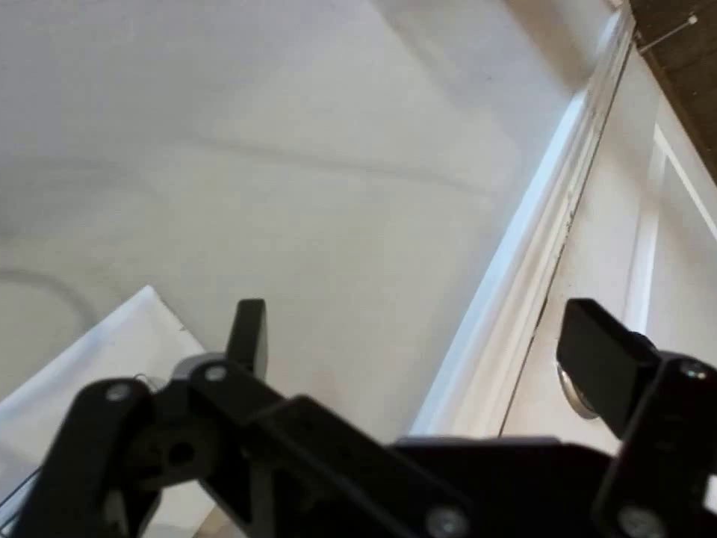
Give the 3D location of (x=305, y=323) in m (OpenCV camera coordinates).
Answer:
(-0.026, 0.027, 0.268)

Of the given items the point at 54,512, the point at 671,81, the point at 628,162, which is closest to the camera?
the point at 54,512

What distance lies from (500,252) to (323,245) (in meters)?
0.185

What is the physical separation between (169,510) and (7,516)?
51mm

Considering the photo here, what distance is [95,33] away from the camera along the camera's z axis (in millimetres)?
239

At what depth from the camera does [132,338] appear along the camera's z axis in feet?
0.655

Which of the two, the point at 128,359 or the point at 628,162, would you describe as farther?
the point at 628,162

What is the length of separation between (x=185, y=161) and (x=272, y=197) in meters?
0.049

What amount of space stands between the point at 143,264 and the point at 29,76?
88 mm

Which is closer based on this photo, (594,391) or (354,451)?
(354,451)

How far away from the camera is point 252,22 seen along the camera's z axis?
1.044ft

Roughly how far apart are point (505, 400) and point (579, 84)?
54.8cm

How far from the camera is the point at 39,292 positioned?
18.5 centimetres

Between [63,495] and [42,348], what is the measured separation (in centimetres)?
11.9

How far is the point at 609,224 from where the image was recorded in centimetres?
67.1

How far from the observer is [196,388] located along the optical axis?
109mm

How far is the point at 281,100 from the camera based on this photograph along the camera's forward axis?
312 millimetres

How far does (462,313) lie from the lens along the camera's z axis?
0.370m

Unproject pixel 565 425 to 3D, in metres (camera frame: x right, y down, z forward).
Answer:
(0.157, 0.120, 0.434)

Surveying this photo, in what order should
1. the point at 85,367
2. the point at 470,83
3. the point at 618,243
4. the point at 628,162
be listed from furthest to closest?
the point at 628,162 → the point at 618,243 → the point at 470,83 → the point at 85,367

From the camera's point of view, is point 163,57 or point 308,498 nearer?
point 308,498

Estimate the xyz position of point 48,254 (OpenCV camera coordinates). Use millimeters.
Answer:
(-113, -5, 192)

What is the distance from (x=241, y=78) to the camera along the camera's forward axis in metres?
0.296
